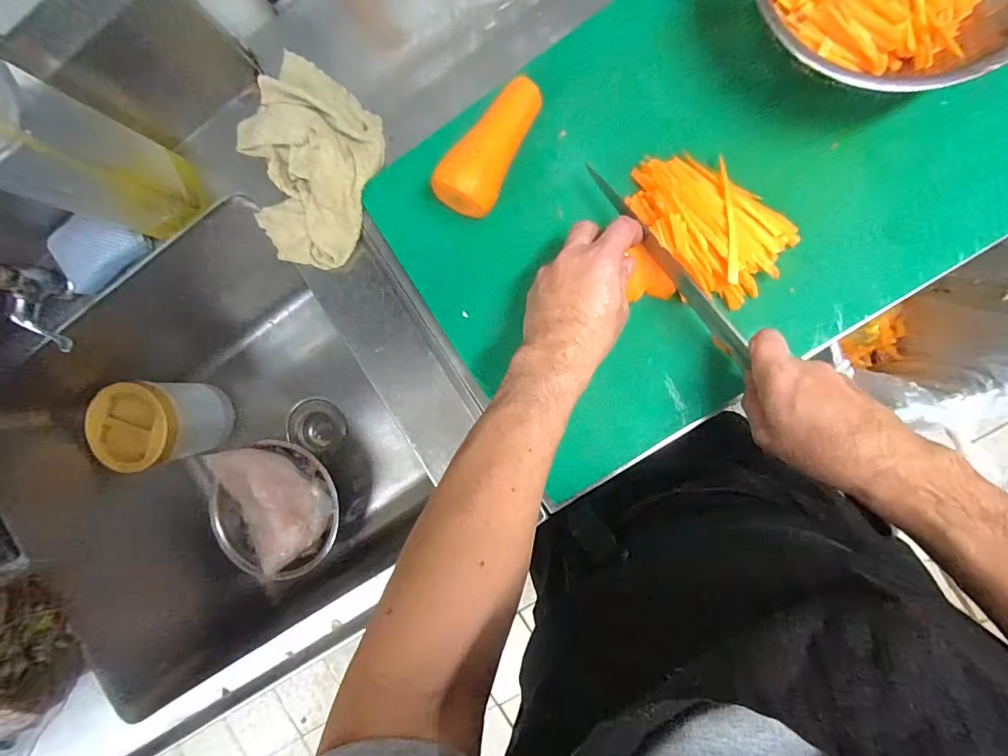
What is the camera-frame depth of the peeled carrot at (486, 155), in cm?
42.2
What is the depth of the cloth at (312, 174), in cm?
49.1
